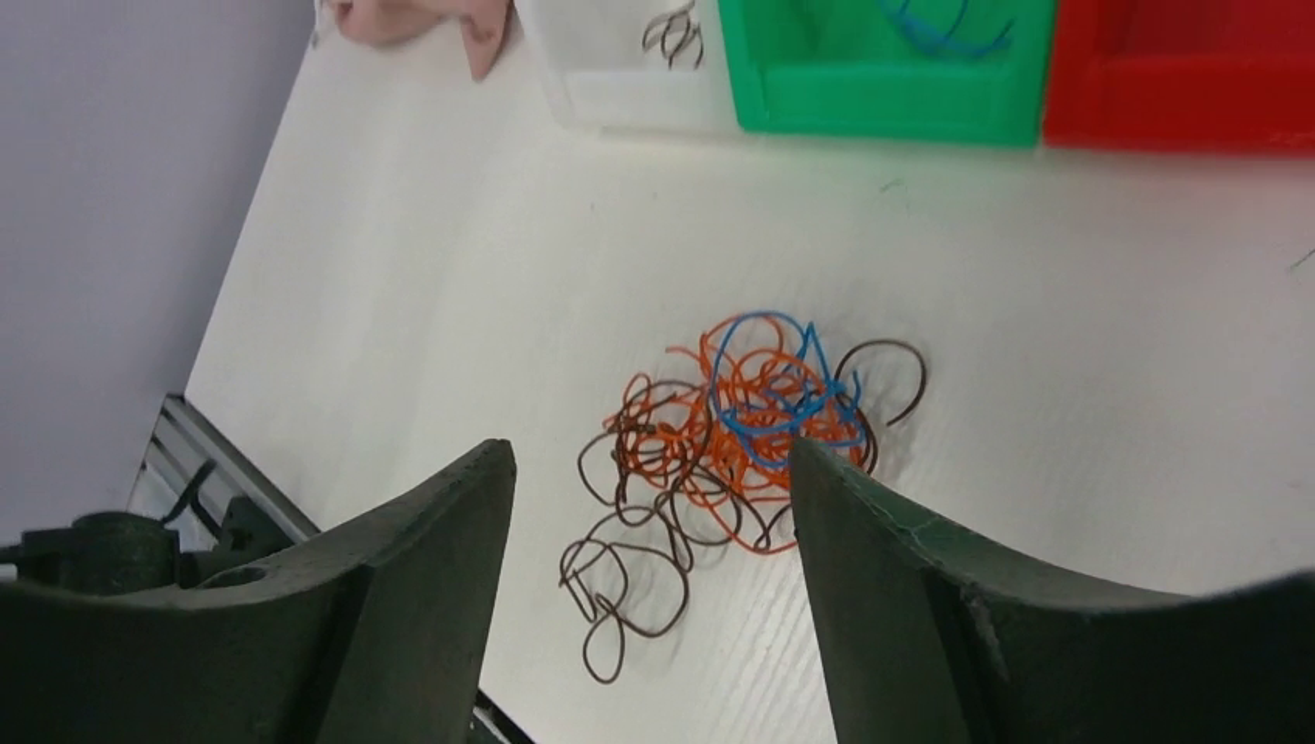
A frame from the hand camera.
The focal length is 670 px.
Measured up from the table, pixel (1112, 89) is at four centimetres.
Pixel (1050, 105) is four centimetres above the table.
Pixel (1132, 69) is five centimetres above the table.
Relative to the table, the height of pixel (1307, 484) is zero centimetres.
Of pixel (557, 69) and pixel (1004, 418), pixel (557, 69) is higher.
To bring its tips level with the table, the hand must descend fifteen centimetres.
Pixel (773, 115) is three centimetres above the table.
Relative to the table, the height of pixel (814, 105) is four centimetres.
